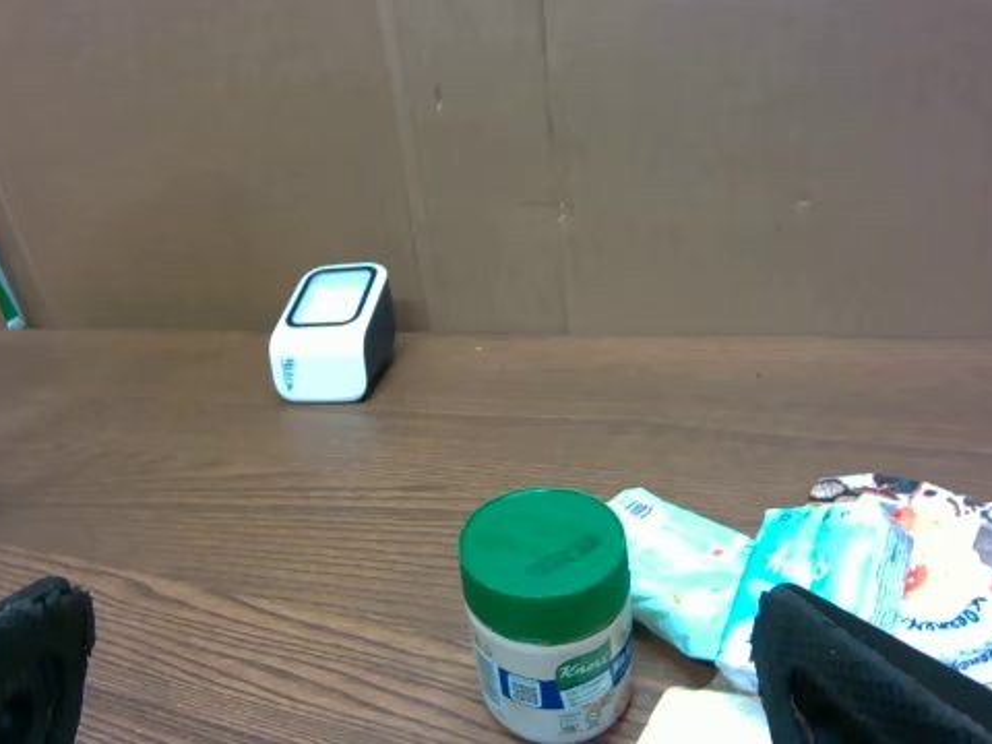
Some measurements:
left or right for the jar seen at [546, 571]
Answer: Right for the jar seen at [546, 571].
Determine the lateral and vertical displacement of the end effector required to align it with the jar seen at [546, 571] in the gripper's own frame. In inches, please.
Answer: The alignment correction needed for the jar seen at [546, 571] in the gripper's frame is 1.6 inches to the right and 3.9 inches down.
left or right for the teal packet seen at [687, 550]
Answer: Right for the teal packet seen at [687, 550].
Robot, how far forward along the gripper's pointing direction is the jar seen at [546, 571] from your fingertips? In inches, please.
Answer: 4.8 inches.
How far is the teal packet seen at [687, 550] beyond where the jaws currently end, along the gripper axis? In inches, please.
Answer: 7.4 inches in the pointing direction.
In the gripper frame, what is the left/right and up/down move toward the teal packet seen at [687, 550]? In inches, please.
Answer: Move 4.8 inches to the right and 5.7 inches down.
